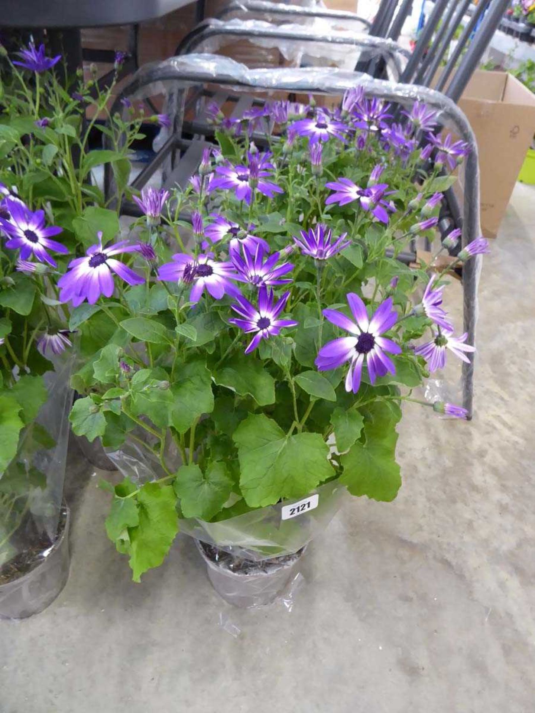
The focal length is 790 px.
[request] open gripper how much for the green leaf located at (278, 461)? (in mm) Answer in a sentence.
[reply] The physical width of the green leaf located at (278, 461) comes out to 110 millimeters.
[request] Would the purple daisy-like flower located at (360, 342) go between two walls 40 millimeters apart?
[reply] no
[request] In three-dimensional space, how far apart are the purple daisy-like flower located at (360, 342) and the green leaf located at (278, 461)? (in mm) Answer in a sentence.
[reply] A string stretched from the purple daisy-like flower located at (360, 342) to the green leaf located at (278, 461) would measure 174 millimeters.
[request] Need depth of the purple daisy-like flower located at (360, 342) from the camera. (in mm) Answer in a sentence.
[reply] From where the picture was taken, the purple daisy-like flower located at (360, 342) is about 740 millimeters away.
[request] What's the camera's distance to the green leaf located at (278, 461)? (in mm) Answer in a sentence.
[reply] The green leaf located at (278, 461) lies at roughly 836 millimeters from the camera.
